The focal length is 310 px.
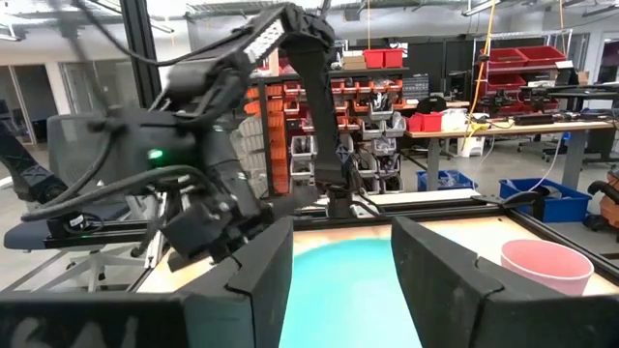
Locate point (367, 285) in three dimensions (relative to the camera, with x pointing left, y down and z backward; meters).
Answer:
(-0.083, 0.168, -0.473)

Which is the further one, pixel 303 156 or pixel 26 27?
pixel 26 27

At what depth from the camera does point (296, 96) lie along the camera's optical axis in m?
2.14

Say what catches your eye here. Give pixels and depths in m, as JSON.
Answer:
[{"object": "plate", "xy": [340, 266], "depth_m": 0.521}]

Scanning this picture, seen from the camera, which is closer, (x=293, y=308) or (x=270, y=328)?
(x=270, y=328)

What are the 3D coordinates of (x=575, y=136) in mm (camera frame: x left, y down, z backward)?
(-1985, -287, -2323)

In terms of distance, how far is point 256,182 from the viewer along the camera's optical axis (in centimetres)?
266.3

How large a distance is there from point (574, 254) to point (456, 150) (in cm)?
361.3

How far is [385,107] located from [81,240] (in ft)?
5.65

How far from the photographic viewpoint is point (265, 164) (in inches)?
99.98

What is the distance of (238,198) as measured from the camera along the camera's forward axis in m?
0.32

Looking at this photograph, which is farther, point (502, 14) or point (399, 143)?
point (502, 14)

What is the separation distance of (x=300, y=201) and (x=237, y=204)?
0.210 ft

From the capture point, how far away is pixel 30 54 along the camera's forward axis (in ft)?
13.46

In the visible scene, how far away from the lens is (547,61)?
344.0 cm

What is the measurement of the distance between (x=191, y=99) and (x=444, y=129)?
203.6 centimetres

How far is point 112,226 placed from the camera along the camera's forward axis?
0.69m

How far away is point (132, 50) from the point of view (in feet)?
1.81
